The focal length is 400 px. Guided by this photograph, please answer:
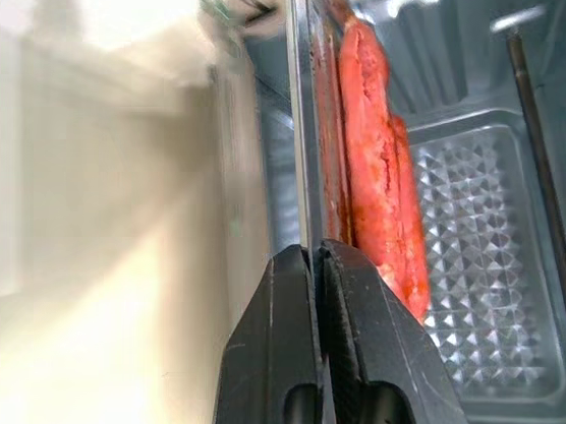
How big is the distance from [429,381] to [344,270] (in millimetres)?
25

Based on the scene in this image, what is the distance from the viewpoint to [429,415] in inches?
2.10

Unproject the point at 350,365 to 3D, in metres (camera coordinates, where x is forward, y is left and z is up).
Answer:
(0.061, -0.010, -0.024)

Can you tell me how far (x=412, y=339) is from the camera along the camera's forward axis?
6.4 cm

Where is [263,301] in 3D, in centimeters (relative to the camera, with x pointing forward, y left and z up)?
(7.2, 0.4, -1.6)

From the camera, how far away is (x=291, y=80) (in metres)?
0.109

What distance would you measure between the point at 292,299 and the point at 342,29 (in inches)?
4.88

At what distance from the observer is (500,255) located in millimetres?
257

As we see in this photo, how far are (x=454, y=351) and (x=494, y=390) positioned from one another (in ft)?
0.106

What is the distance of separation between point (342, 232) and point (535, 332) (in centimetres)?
19.9

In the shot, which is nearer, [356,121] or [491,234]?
[356,121]

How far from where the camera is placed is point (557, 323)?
238 mm

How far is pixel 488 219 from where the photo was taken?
0.813 feet

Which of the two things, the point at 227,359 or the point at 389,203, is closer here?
the point at 227,359

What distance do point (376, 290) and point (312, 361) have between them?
0.019 metres

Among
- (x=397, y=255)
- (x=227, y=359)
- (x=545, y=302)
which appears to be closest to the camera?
(x=227, y=359)

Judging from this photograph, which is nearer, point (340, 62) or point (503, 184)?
point (340, 62)

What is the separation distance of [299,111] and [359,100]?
0.034m

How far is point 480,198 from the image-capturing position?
0.255 metres

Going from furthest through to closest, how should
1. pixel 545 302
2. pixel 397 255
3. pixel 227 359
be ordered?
1. pixel 545 302
2. pixel 397 255
3. pixel 227 359

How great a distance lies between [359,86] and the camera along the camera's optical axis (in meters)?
0.133

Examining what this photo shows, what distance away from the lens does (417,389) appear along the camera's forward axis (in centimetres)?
5.6

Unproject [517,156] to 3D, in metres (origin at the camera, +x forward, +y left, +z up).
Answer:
(0.243, -0.144, 0.035)
